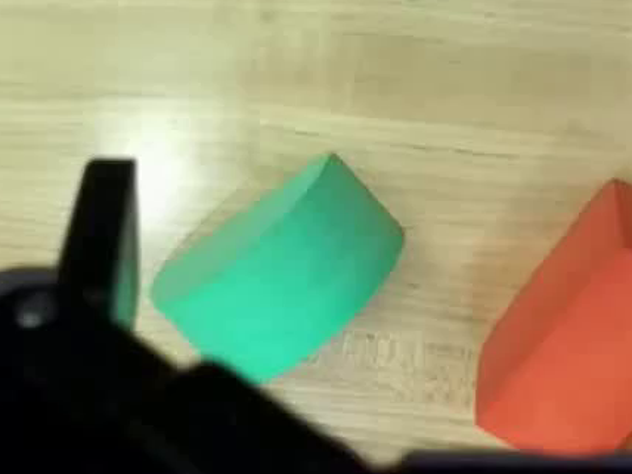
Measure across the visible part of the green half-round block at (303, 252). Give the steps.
Actual size ~ 7.0 cm
Edges: (195, 345), (372, 195)
Size in pixels = sqrt((372 - 195)**2 + (345 - 195)**2) = 232 px
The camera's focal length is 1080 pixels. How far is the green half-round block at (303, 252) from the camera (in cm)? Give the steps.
Depth = focal length * actual size / size in pixels = 1080 * 7.0 / 232 = 32.6 cm
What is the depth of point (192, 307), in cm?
32.5
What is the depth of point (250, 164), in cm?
34.3
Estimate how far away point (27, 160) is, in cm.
36.5
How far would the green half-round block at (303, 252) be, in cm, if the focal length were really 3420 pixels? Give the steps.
Depth = focal length * actual size / size in pixels = 3420 * 7.0 / 232 = 103.2 cm
